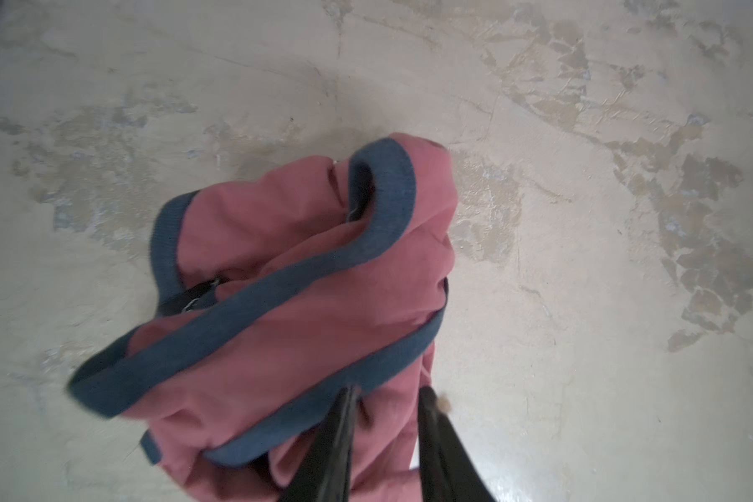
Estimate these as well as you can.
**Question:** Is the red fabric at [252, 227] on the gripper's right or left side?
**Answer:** left

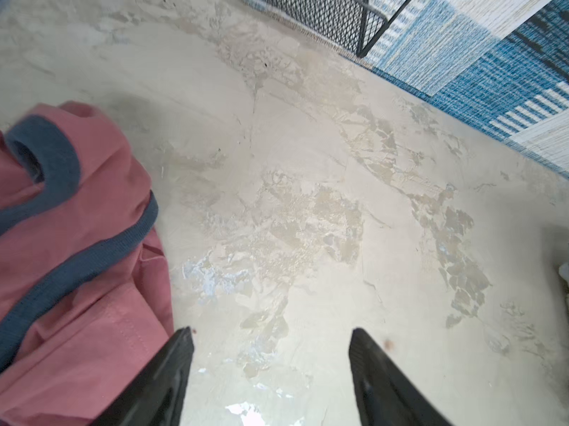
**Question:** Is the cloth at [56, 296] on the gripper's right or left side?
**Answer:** left

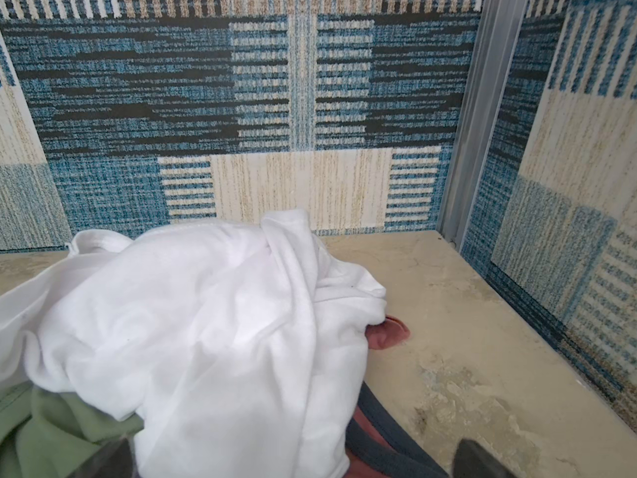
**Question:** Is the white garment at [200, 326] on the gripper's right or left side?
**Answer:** left

